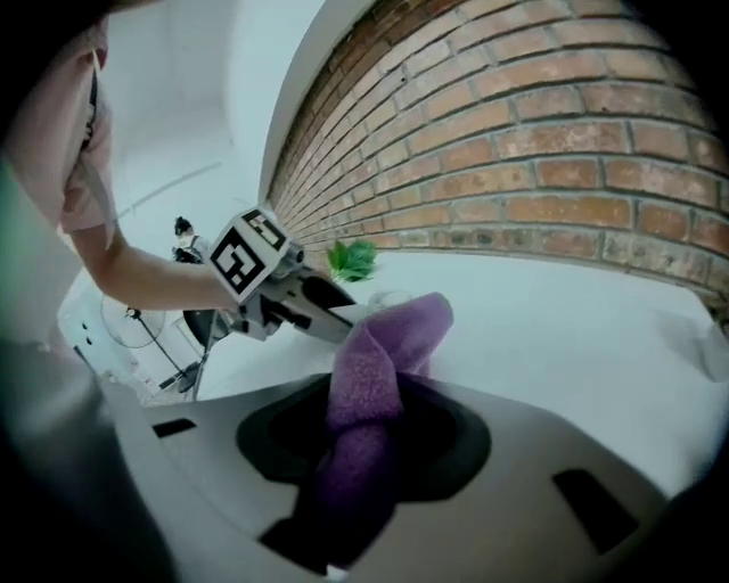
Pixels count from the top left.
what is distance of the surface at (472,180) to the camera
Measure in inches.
The surface at (472,180) sits about 10.8 inches away.
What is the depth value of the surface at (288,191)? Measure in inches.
I'd estimate 42.2 inches.
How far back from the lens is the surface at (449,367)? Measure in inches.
It's 6.0 inches away.
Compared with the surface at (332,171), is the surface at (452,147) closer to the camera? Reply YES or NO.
YES
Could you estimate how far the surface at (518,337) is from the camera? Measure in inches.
Around 5.7 inches.
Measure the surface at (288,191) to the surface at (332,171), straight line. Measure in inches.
Straight line: 26.0 inches.
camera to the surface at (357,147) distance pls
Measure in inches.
The camera is 17.7 inches from the surface at (357,147).
